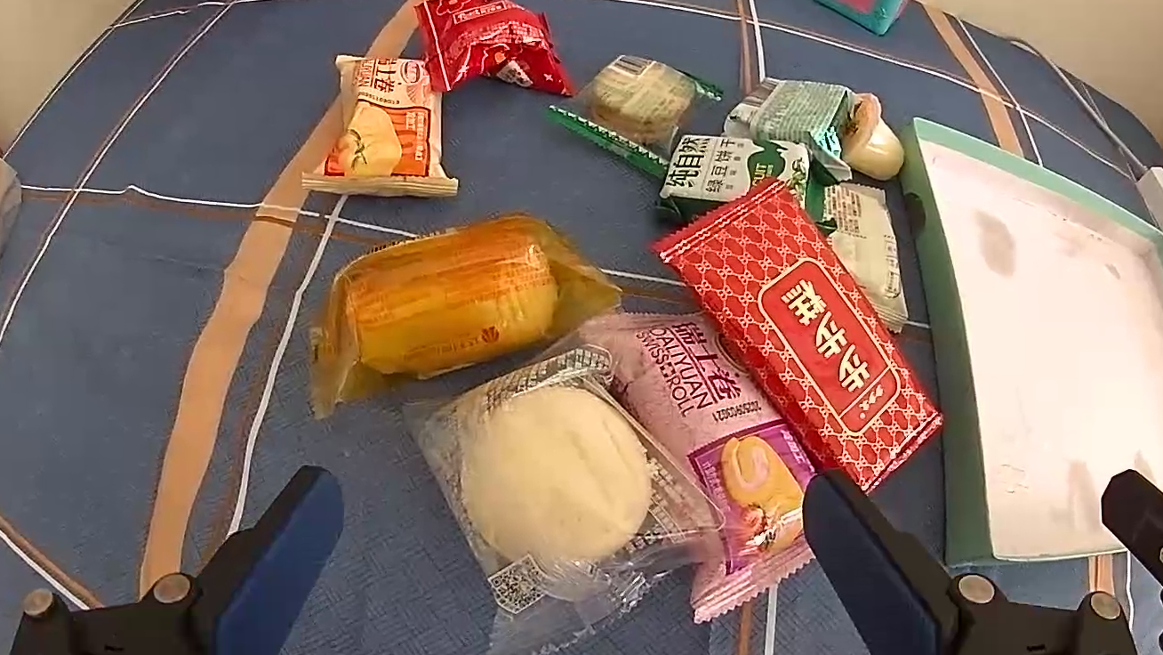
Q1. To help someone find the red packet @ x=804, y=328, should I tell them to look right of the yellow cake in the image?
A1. yes

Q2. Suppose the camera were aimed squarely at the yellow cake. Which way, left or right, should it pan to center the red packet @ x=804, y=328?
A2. right

